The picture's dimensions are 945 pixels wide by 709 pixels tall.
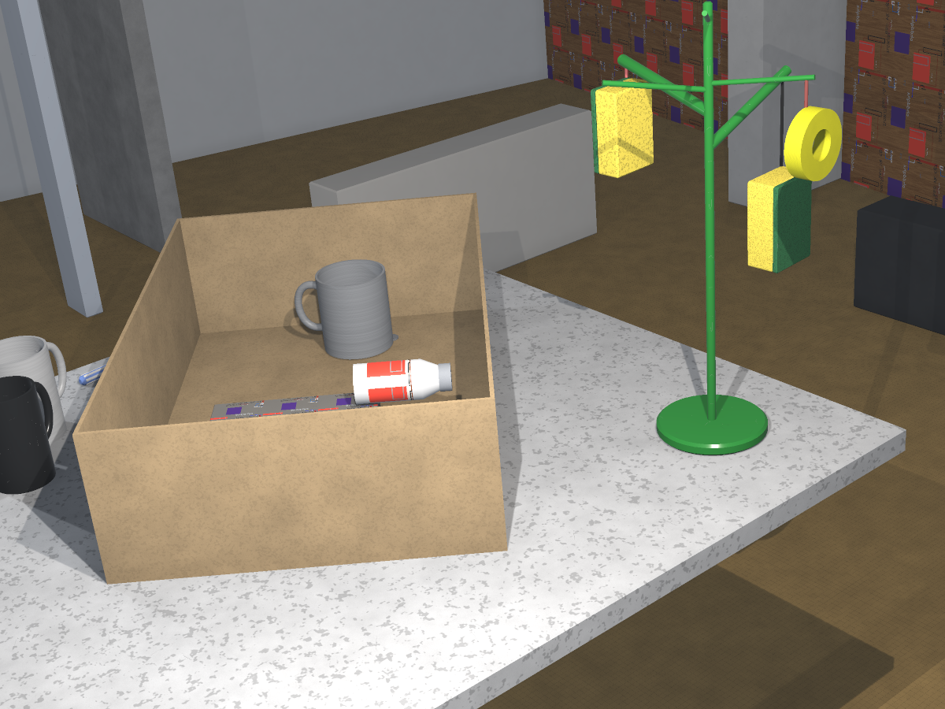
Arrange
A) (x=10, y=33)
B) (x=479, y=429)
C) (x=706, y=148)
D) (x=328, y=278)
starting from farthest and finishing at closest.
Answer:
(x=10, y=33), (x=328, y=278), (x=706, y=148), (x=479, y=429)

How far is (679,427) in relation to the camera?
5.098 feet

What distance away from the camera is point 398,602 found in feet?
4.335

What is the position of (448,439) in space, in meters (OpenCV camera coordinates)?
(-0.023, 0.081, 1.329)

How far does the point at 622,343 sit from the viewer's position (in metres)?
1.795

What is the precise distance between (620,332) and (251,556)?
25.44 inches

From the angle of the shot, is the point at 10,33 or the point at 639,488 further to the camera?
the point at 10,33

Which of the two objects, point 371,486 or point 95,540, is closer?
point 371,486

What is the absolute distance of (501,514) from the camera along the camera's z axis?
1.367m

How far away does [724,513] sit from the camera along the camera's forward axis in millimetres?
1414

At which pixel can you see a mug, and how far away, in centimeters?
(350, 309), 177.5 centimeters

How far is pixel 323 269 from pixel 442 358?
0.197 m

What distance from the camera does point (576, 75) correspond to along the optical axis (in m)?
5.345

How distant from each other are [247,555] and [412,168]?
2.185 metres

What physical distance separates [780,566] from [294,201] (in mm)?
2435

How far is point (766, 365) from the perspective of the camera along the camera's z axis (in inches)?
122.62

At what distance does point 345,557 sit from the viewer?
1383 millimetres

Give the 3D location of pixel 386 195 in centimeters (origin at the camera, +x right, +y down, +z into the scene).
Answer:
(-21.2, -39.0, 343.2)
